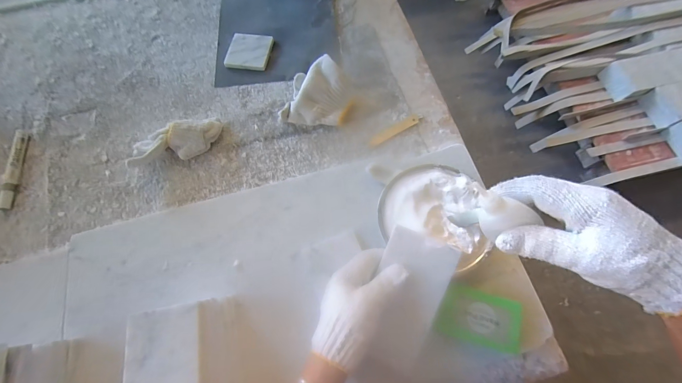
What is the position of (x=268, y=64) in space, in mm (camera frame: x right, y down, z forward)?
(-134, -235, 541)

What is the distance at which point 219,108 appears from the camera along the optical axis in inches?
20.16

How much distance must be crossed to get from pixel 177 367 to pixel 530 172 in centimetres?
156.9

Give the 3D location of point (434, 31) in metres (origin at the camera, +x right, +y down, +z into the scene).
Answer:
(0.521, -0.888, 1.618)

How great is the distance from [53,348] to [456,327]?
0.47 metres

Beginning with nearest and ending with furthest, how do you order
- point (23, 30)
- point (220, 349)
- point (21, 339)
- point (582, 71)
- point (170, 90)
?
point (220, 349), point (21, 339), point (170, 90), point (23, 30), point (582, 71)

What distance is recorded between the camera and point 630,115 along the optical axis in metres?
1.24

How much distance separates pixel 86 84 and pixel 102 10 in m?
0.18

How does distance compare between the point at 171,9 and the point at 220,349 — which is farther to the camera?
the point at 171,9

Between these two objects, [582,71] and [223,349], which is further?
[582,71]

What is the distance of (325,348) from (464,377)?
0.19 metres

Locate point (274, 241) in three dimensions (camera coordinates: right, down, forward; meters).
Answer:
(-0.095, 0.071, 0.414)

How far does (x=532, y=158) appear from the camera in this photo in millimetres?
1388

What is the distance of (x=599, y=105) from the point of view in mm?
1267

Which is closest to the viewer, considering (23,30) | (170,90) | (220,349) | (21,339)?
(220,349)

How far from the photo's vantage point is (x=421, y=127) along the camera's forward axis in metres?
0.49

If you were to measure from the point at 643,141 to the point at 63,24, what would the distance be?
6.321 ft

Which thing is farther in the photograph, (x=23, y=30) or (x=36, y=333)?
(x=23, y=30)

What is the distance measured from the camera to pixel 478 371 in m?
0.36

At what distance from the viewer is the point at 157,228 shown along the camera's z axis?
430mm

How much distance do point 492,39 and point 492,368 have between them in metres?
1.46

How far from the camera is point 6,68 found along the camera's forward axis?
1.854 ft

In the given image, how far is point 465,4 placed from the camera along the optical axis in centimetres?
152.8
